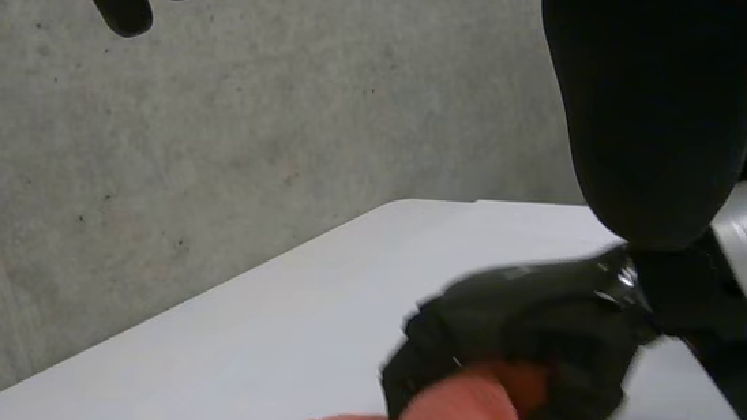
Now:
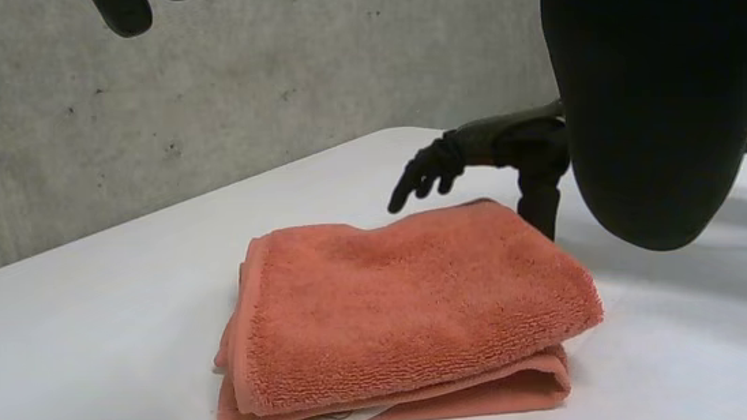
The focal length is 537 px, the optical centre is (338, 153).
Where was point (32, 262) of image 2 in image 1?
[46, 376]
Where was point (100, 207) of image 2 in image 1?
[112, 312]
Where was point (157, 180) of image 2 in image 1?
[167, 278]
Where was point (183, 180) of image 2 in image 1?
[192, 275]
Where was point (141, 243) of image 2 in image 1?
[154, 349]
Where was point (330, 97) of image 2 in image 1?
[332, 177]
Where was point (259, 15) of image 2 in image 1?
[259, 106]
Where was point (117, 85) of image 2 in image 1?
[125, 189]
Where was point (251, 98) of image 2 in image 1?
[255, 187]
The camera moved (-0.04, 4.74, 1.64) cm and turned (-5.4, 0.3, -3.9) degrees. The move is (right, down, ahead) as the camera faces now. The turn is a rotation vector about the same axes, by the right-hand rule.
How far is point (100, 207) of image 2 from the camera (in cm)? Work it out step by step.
Match in image 1: (112, 312)
Lens distortion: small
With the camera's turn undone = (112, 312) rotated by (5.4, -0.3, 3.9) degrees = (105, 243)
Parallax in y = 243 − 207 = 36 px
Pixels from centre = 243 − 153 = 90 px
Depth = (focal length × move down − pixels from centre × move ahead) ÷ parallax = (537 × 4.74 − 90 × 1.64) ÷ 36 = (2545.38 − 147.6) ÷ 36 = 2397.78 ÷ 36 = 66.6 cm
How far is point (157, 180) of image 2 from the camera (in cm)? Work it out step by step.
Match in image 1: (167, 278)
Lens distortion: small
With the camera's turn undone = (167, 278) rotated by (5.4, -0.3, 3.9) degrees = (160, 214)
Parallax in y = 214 − 180 = 34 px
Pixels from centre = 214 − 153 = 61 px
Depth = (focal length × move down − pixels from centre × move ahead) ÷ parallax = (537 × 4.74 − 61 × 1.64) ÷ 34 = (2545.38 − 100.04) ÷ 34 = 2445.34 ÷ 34 = 71.9 cm
